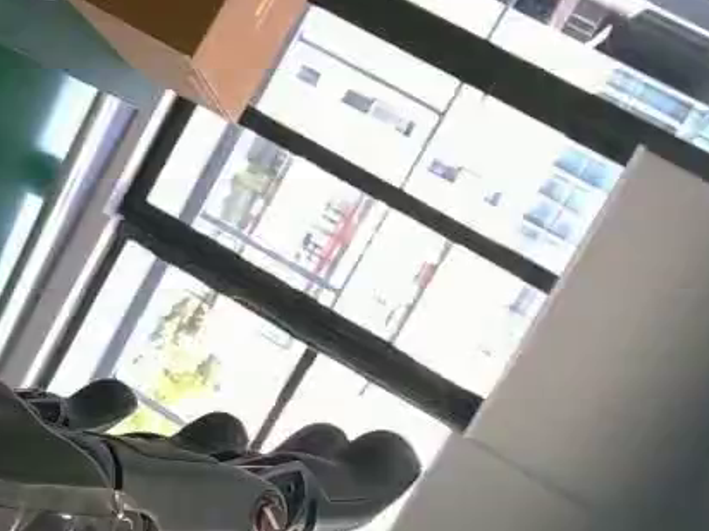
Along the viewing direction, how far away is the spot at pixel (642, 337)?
2.757 meters.

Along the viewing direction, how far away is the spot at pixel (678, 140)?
2.820 meters.

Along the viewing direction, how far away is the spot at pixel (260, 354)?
2.965 meters.

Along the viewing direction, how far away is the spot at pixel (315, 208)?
2.868 meters.

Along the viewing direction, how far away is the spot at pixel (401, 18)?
2.777 meters.

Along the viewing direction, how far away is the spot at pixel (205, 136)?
2.829 meters.

